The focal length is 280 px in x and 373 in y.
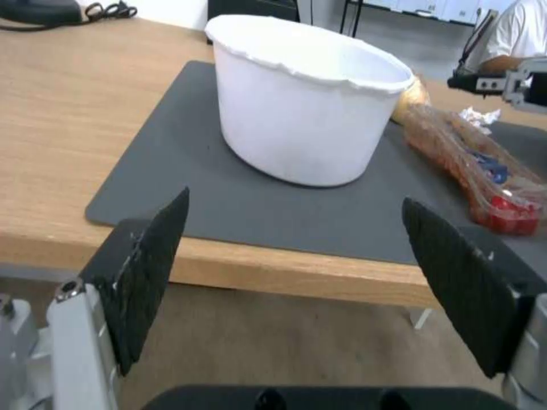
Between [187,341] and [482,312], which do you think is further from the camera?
[187,341]

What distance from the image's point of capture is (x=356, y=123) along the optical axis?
26.3cm

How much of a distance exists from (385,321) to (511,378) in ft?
4.11

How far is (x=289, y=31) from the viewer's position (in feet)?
1.30

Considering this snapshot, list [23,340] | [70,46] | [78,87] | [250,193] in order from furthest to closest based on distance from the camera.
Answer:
1. [70,46]
2. [78,87]
3. [250,193]
4. [23,340]

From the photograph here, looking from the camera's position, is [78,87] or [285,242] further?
[78,87]

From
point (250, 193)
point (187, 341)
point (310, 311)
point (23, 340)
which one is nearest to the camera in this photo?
point (23, 340)

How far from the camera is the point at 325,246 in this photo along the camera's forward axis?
0.24 meters

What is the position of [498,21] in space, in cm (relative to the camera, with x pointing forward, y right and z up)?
(175.0, 143.9, 89.1)

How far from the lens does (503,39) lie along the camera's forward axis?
5.541 feet

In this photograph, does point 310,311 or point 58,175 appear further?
point 310,311

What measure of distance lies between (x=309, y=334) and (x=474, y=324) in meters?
1.07

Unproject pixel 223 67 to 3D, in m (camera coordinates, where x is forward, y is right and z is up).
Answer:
(0.265, -0.047, 0.101)

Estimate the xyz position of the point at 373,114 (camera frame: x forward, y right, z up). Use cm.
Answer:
(26.4, 9.6, 6.6)

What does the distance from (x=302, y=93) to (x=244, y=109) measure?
60mm

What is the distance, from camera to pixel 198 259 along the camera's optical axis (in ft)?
0.69

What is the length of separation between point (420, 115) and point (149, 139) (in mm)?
364

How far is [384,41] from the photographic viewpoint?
2836 mm

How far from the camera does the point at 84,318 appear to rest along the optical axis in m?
0.07

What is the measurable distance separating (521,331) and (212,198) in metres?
0.22

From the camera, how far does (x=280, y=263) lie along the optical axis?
0.22 m

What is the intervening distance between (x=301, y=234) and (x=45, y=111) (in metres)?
0.32

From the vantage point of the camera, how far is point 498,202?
0.914 ft
